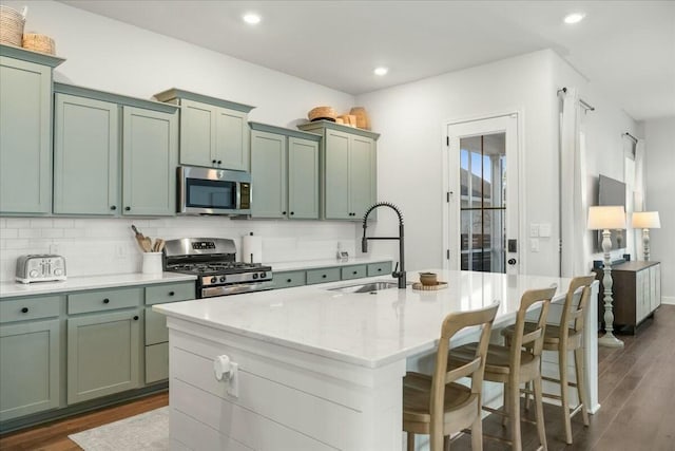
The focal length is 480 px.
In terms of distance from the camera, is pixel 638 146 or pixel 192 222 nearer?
pixel 192 222

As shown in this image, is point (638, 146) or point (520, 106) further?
point (638, 146)

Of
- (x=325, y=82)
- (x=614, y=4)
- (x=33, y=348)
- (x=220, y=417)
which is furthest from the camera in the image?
(x=325, y=82)

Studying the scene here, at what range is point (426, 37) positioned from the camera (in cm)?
448

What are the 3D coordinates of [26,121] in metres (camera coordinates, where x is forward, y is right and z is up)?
(3.27, -2.10, 0.70)

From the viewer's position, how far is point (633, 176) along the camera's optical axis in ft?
25.8

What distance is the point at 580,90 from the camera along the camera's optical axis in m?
5.60

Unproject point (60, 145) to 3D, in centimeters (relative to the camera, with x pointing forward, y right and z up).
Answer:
(347, -198, 57)

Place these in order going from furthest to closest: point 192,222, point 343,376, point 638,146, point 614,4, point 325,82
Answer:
point 638,146 → point 325,82 → point 192,222 → point 614,4 → point 343,376

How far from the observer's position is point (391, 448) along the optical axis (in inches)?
60.2

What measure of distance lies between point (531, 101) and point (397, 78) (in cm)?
156

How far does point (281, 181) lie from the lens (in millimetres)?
5105

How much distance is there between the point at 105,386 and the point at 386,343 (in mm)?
2646

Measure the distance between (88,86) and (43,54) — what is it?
0.61m

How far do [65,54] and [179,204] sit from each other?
1446 millimetres

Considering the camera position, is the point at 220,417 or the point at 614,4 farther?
the point at 614,4

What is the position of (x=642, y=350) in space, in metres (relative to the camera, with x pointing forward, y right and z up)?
(5.11, 3.22, -1.31)

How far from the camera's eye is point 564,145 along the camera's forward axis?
15.7 feet

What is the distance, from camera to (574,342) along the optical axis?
2.98 m

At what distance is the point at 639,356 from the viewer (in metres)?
4.85

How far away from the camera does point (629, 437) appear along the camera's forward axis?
2947 millimetres

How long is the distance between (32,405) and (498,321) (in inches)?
114

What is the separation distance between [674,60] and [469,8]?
114 inches
